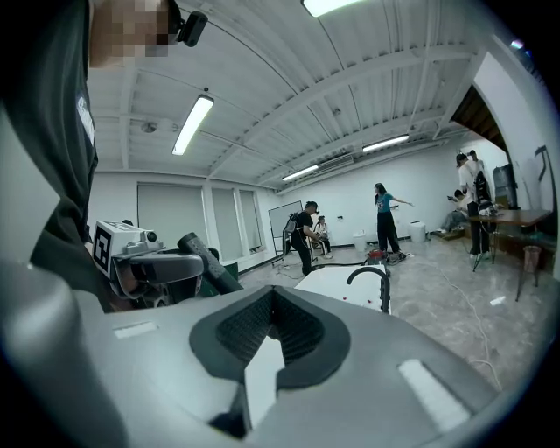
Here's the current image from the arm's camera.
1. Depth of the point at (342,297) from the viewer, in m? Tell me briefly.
Depth: 1.13 meters.
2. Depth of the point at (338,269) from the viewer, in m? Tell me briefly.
Depth: 1.36 meters.
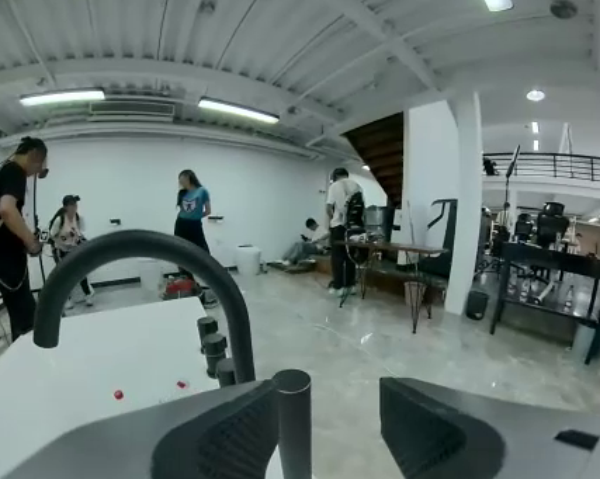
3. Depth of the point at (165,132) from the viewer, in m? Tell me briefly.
Depth: 3.30 meters.
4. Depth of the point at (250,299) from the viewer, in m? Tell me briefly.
Depth: 2.58 meters.
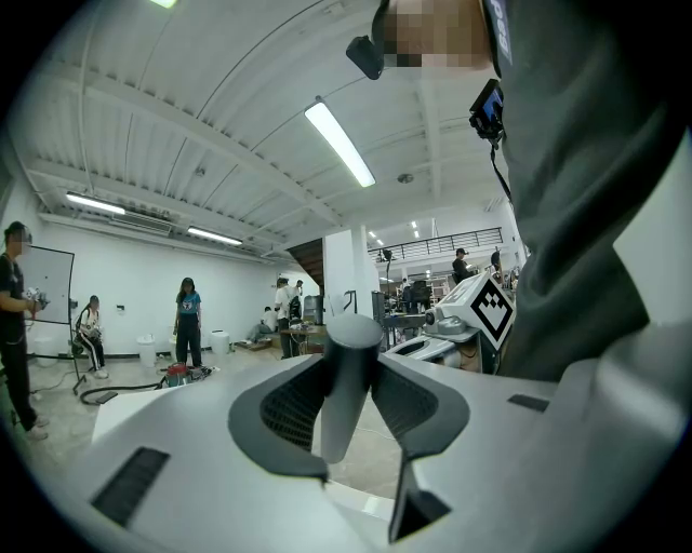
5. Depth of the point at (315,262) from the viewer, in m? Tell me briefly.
Depth: 4.86 meters.
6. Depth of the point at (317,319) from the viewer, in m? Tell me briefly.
Depth: 4.69 meters.
